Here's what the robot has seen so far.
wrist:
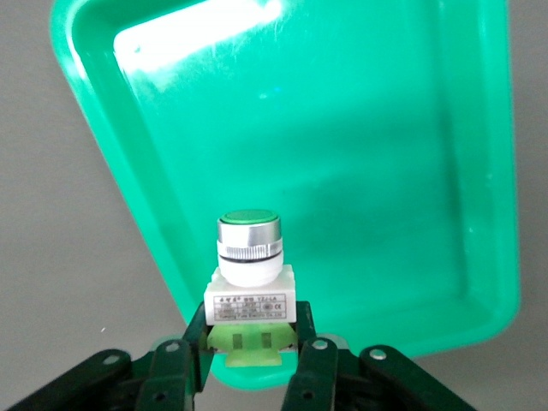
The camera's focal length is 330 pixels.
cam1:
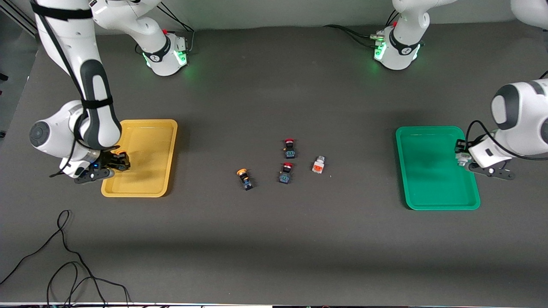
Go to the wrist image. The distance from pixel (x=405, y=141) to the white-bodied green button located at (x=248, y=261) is 17 centimetres.
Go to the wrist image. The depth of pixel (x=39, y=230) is 28 centimetres.
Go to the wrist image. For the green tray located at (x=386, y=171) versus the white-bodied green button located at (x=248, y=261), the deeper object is the green tray.
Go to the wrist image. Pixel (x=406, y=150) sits 25 centimetres from the camera.
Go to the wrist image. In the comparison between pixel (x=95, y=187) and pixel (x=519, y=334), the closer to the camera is pixel (x=95, y=187).
